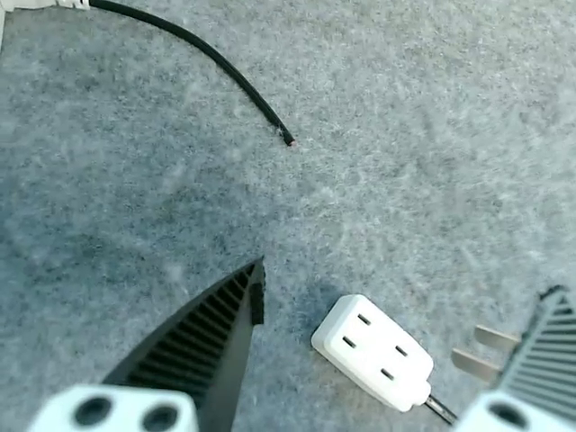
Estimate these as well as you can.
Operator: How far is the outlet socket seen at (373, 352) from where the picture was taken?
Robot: 13 centimeters.
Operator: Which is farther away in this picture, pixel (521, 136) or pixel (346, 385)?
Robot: Pixel (521, 136).
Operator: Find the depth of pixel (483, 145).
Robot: 16 centimeters.
